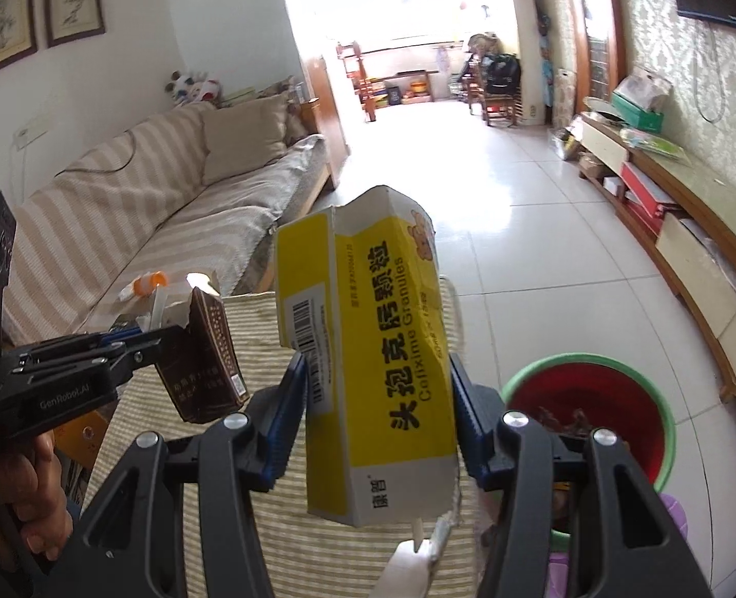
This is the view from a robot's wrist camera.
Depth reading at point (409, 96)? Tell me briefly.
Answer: It's roughly 12.4 ft from the lens.
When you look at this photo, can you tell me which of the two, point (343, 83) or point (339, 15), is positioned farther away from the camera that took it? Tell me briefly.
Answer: That would be point (339, 15).
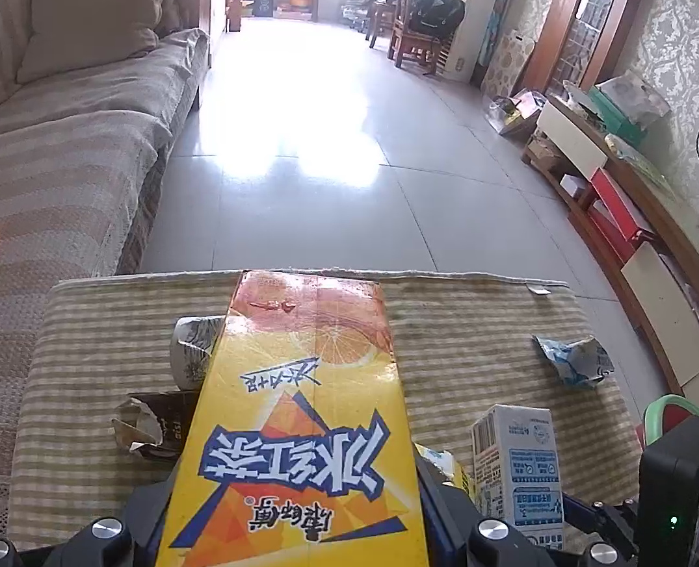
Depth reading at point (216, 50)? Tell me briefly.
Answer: It's roughly 7.5 ft from the lens.
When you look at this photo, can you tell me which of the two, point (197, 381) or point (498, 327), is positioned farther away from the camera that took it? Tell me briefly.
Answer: That would be point (498, 327).
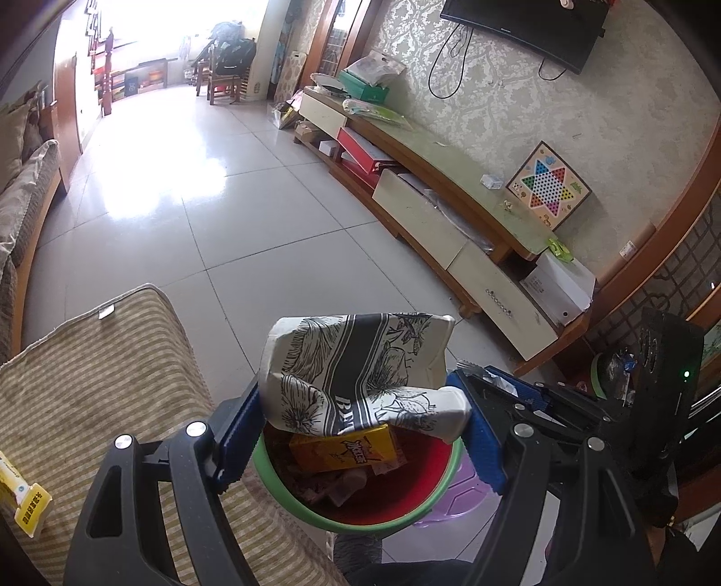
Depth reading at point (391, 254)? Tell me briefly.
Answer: It's roughly 3.8 ft from the lens.
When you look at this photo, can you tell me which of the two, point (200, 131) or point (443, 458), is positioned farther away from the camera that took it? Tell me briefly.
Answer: That would be point (200, 131).
